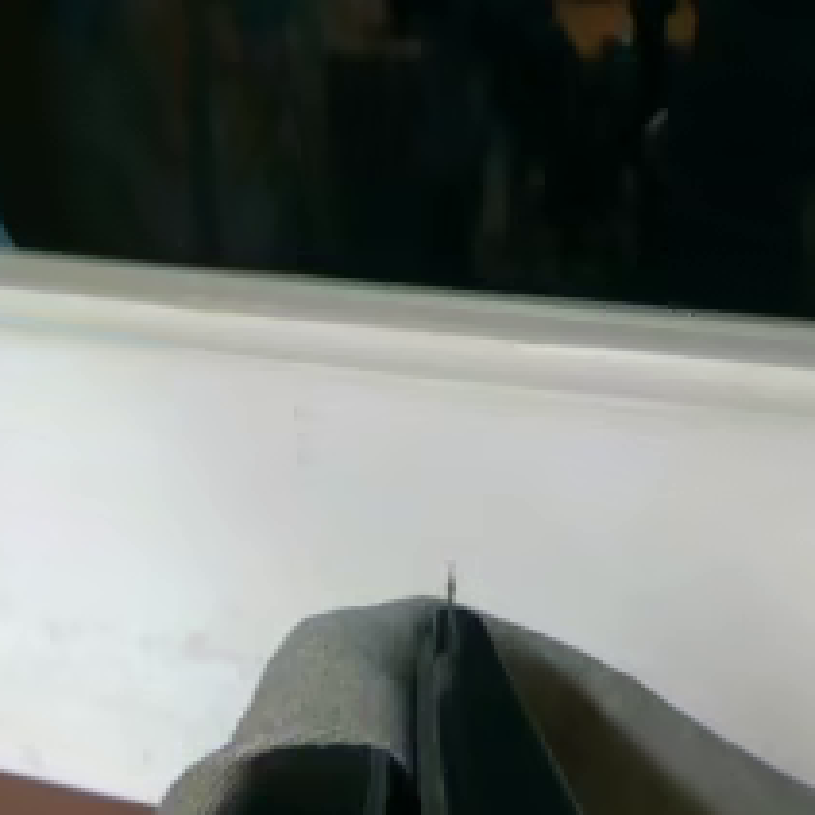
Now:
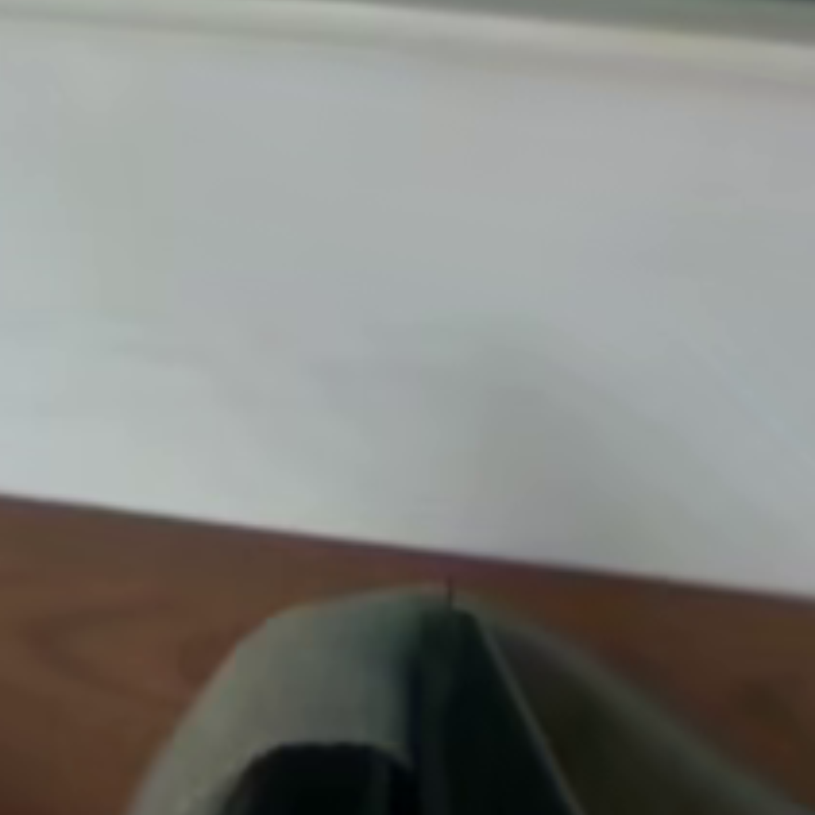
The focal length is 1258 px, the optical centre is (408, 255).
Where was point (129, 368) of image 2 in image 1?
hidden
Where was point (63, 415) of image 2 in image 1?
hidden
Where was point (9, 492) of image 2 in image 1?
out of view
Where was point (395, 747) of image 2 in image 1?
on the gripper
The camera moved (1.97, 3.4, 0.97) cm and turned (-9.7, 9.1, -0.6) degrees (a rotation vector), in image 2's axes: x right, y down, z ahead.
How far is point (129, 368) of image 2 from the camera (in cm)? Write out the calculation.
In image 1: hidden, so can't triangulate
Depth by eye ≈ 76.6 cm
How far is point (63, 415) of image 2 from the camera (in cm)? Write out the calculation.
In image 1: hidden, so can't triangulate
Depth by eye ≈ 79.5 cm
